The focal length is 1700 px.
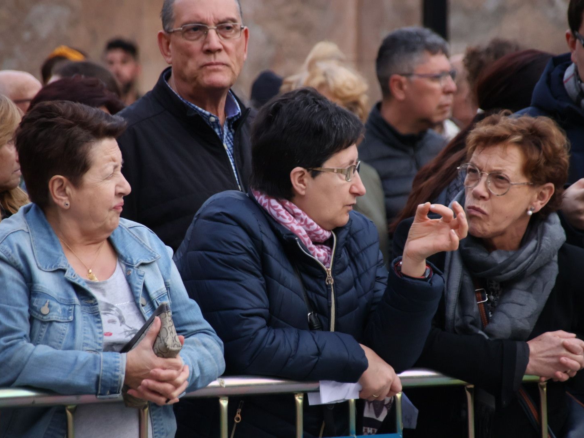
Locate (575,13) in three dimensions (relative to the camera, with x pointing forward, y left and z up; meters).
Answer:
(7.45, -1.25, 0.90)

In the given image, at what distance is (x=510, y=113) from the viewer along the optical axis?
7.51m

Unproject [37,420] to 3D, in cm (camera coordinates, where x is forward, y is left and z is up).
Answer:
(530, 80, -63)

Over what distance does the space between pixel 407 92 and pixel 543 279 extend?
174 inches

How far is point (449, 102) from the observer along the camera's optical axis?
11018 mm

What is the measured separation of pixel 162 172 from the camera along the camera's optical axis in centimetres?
738

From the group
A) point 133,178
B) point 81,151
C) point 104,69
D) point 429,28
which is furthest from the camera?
point 429,28

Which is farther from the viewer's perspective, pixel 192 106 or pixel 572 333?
pixel 192 106

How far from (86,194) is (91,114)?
0.29 m

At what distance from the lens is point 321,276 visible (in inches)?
232

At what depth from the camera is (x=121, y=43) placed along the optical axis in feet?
53.8

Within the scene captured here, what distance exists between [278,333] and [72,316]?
2.56 ft

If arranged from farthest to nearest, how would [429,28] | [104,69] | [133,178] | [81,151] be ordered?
[429,28] > [104,69] > [133,178] > [81,151]

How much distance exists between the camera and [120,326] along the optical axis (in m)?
5.34

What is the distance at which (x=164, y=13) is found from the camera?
8214 millimetres

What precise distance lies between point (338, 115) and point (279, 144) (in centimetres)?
24

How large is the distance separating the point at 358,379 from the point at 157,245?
822mm

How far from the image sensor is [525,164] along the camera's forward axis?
6.50 m

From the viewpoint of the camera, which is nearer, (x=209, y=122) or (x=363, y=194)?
(x=363, y=194)

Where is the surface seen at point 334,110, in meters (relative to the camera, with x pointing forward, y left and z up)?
(6.14, -0.15, 0.39)

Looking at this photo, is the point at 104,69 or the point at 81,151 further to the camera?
the point at 104,69

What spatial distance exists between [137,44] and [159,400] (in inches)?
472

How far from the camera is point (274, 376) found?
5.68 metres
